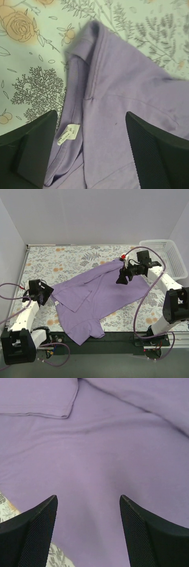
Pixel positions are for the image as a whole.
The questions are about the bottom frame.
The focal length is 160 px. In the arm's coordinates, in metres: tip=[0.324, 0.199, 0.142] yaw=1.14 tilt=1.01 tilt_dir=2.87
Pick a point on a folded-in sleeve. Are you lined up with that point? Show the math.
Folded-in sleeve: pixel (32, 398)
Going straight down, the gripper lands at: (107, 498)
Offset right in the image ≈ -0.154 m
Offset up in the image ≈ 0.202 m
Image right, in the arm's axes = (cos(yaw), sin(yaw)) = (cos(1.14), sin(1.14)) = (0.418, 0.909)
Image up, in the arm's axes = (-sin(yaw), cos(yaw)) = (-0.909, 0.418)
Move = offset right × image right + offset up × image up = -0.154 × (0.418, 0.909) + 0.202 × (-0.909, 0.418) = (-0.248, -0.056) m
New position = tip + move = (0.324, 0.199) + (-0.248, -0.056) = (0.076, 0.143) m
Length of the move = √((-0.248)² + (-0.056)²) = 0.254 m
Lined up (within 0.02 m)? 0.254 ≥ 0.02, so no
